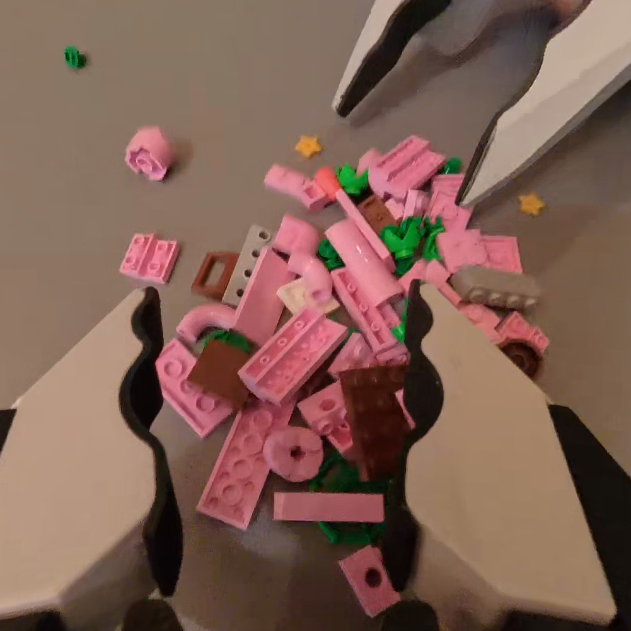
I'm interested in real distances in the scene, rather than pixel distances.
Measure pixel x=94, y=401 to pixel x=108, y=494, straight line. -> 2.3 centimetres.
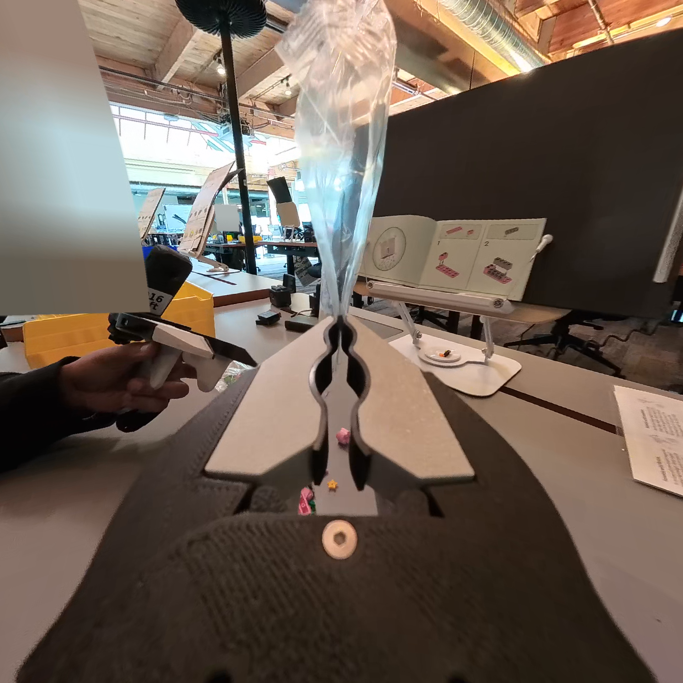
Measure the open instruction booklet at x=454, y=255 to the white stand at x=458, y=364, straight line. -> 18.7 centimetres.
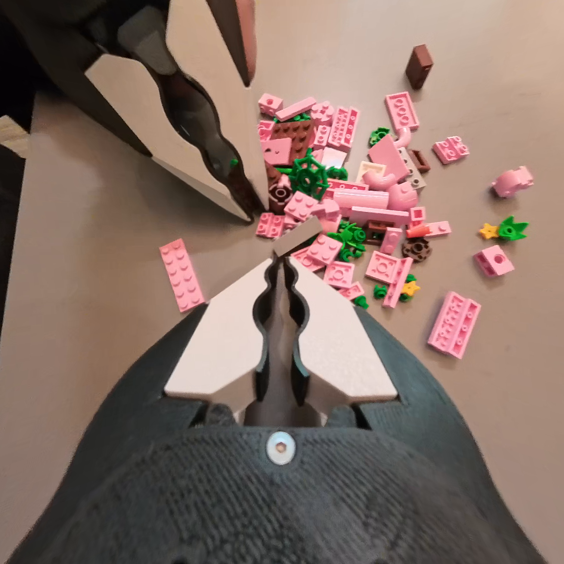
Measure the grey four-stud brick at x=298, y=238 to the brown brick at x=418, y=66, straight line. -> 15.3 centimetres.
